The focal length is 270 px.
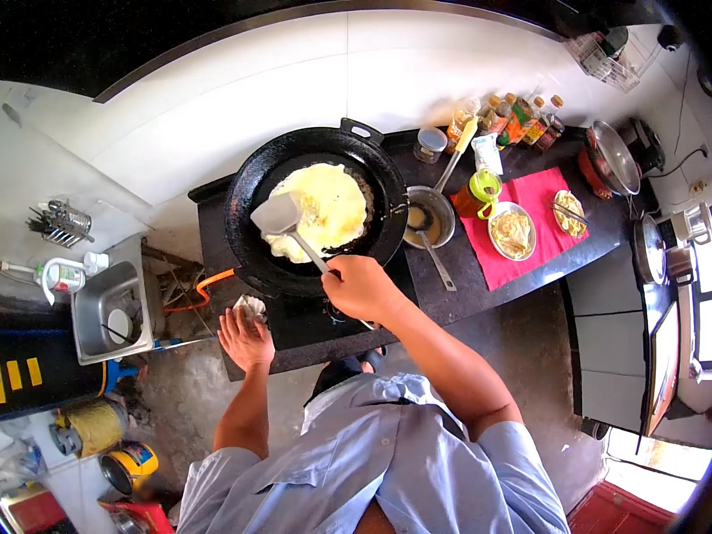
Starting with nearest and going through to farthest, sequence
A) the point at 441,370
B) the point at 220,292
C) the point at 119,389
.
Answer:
the point at 441,370, the point at 220,292, the point at 119,389

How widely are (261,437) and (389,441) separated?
0.222 metres

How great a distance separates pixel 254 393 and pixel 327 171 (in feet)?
1.587

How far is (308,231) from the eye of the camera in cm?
53.8

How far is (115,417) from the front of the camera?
3.139 feet

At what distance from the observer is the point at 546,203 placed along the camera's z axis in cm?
73.6

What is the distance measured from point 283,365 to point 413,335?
0.402 m

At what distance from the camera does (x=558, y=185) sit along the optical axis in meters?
0.750

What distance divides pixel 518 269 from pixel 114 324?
1413mm

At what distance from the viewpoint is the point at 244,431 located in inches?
14.06

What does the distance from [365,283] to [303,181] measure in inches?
12.72

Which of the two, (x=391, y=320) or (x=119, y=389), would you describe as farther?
(x=119, y=389)

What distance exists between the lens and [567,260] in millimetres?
717

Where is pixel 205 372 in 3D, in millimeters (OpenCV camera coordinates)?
(-854, 605, 1316)

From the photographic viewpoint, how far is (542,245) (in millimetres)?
711

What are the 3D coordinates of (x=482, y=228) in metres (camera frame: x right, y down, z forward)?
(0.361, -0.110, 0.714)

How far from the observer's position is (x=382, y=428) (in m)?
0.325

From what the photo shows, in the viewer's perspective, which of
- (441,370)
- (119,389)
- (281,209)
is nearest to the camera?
(441,370)

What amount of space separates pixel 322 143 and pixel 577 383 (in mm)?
2105

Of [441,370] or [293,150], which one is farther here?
[293,150]

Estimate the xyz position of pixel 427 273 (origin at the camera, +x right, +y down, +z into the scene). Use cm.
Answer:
(18.3, 1.7, 68.9)

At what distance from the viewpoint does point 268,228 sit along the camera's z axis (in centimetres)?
52.0

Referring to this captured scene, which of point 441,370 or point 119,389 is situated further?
point 119,389
